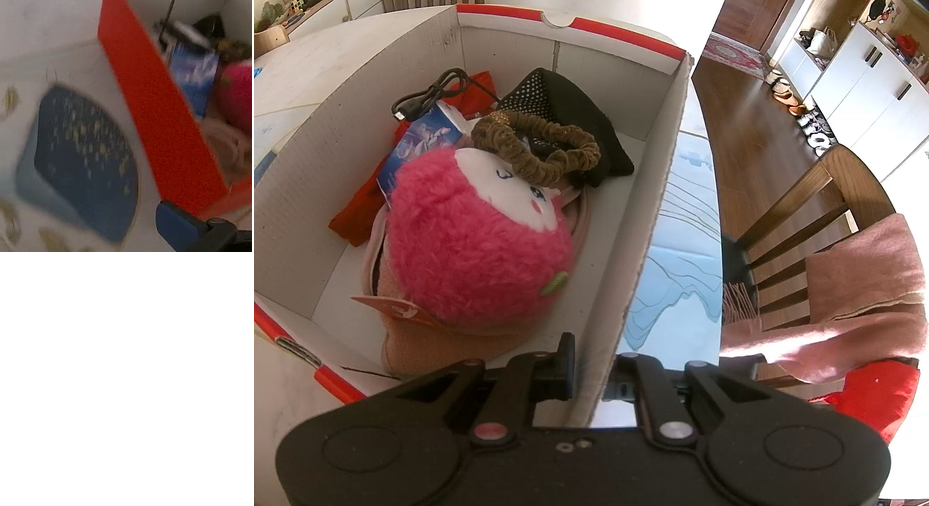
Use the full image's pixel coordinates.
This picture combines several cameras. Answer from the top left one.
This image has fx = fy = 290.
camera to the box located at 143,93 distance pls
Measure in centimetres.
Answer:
around 27.7 centimetres
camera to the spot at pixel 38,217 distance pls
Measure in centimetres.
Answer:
around 23.5 centimetres
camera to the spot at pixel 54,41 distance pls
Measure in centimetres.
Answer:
around 36.2 centimetres
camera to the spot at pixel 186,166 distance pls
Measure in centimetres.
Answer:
around 21.9 centimetres
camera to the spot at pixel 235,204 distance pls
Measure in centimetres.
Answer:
around 24.1 centimetres
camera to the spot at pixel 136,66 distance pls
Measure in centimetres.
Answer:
around 28.0 centimetres
